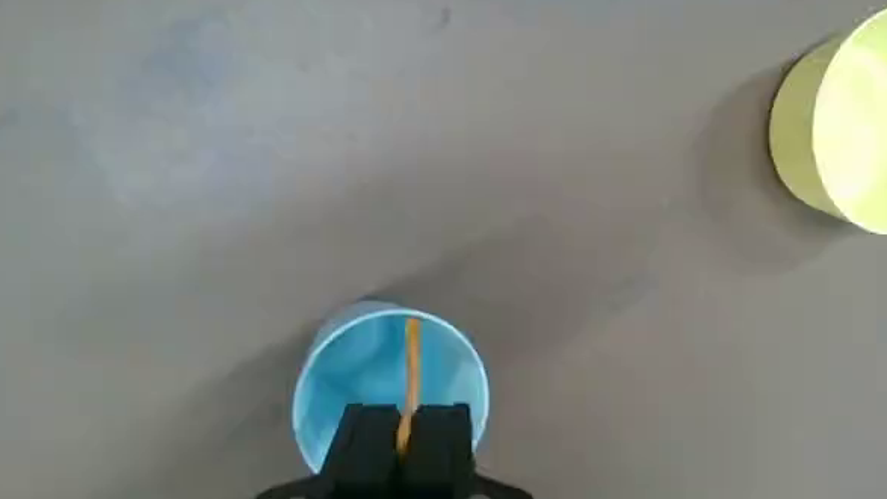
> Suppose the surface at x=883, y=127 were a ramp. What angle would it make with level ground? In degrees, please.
11°
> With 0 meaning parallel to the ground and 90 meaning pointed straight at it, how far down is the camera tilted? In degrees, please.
75°
